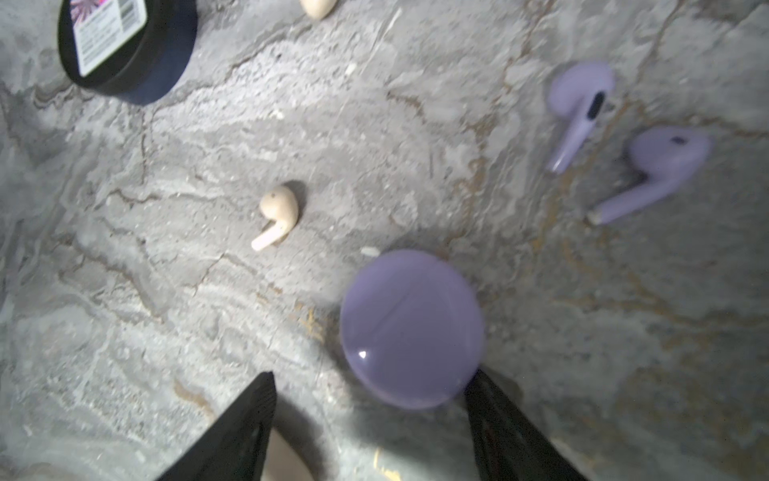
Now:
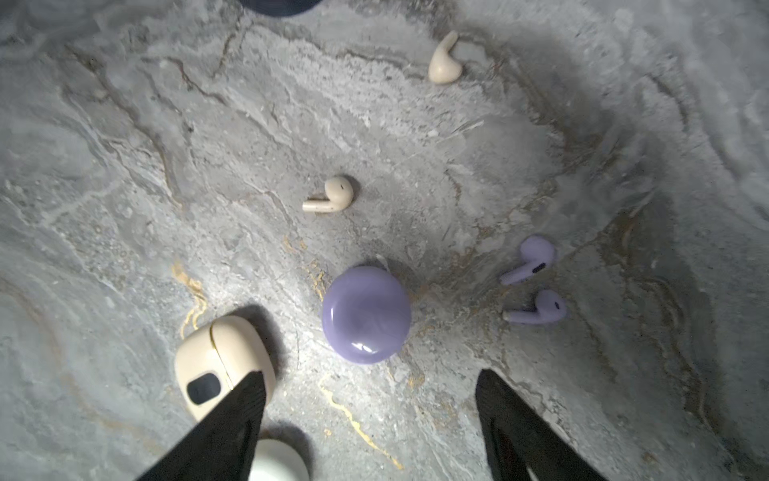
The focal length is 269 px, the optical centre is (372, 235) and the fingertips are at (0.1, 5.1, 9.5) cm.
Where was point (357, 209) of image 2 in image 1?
[313, 210]
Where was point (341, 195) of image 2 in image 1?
[276, 204]
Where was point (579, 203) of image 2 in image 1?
out of view
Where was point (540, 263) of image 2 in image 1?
[593, 97]
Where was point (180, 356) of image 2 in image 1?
out of view
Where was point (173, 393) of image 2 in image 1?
out of view
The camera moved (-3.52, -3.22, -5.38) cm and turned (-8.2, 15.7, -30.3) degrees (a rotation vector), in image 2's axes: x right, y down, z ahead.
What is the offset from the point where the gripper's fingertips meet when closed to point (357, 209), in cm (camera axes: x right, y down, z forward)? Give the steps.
In image 1: (313, 210)
Lens distortion: small
Without the rotation = (313, 210) rotated by (8.2, -15.7, 30.3) degrees = (264, 117)
Parallax in x = 264 − 357 = -93 px
Pixels from centre = 264 − 372 = -108 px
Depth = (focal length × move right − pixels from centre × move ahead) ÷ parallax = (269 × (-3.52) − (-108) × (-5.38)) ÷ (-93) = (-946.88 − 581.04) ÷ (-93) = -1527.92 ÷ (-93) = 16.4 cm
Right of the camera = (x − centre x) × depth ÷ focal length = (357 − 372) × 16.4 ÷ 269 = -0.9 cm
Down from the camera = (y − centre y) × depth ÷ focal length = (209 − 235) × 16.4 ÷ 269 = -1.6 cm
From the fingertips = (right, down, depth) − fingertips = (-0.9, -1.6, 16.4) − (0.1, 5.1, 9.5) = (-1.0, -6.7, 6.9) cm
Between the fingers? no
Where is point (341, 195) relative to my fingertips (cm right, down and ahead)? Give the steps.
In image 1: (276, 204)
Lens distortion: small
Without the rotation = (276, 204) rotated by (8.2, -15.7, 30.3) degrees = (226, 84)
Parallax in x = 226 − 341 = -115 px
Pixels from centre = 226 − 372 = -146 px
Depth = (focal length × move right − pixels from centre × move ahead) ÷ parallax = (269 × (-3.52) − (-146) × (-5.38)) ÷ (-115) = (-946.88 − 785.48) ÷ (-115) = -1732.36 ÷ (-115) = 15.1 cm
Right of the camera = (x − centre x) × depth ÷ focal length = (341 − 372) × 15.1 ÷ 269 = -1.7 cm
Down from the camera = (y − centre y) × depth ÷ focal length = (195 − 235) × 15.1 ÷ 269 = -2.2 cm
From the fingertips = (right, down, depth) − fingertips = (-1.7, -2.2, 15.1) − (0.1, 5.1, 9.5) = (-1.8, -7.3, 5.6) cm
Between the fingers? no
